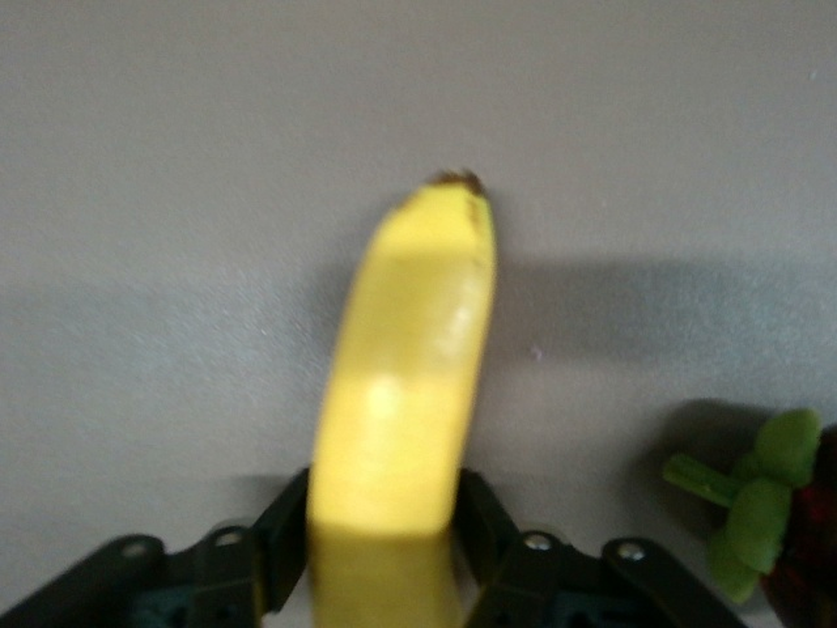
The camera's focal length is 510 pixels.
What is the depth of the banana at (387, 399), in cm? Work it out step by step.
True size: about 3.6 cm
Edge pixels: (326, 393), (471, 408)
Apparent size = sqrt((471 - 326)^2 + (408 - 393)^2) = 146 px
Depth = focal length * true size / apparent size = 510 * 3.6 / 146 = 12.6 cm
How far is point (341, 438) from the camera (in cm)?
11.9
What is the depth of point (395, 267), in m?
0.12
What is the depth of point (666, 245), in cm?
15.1
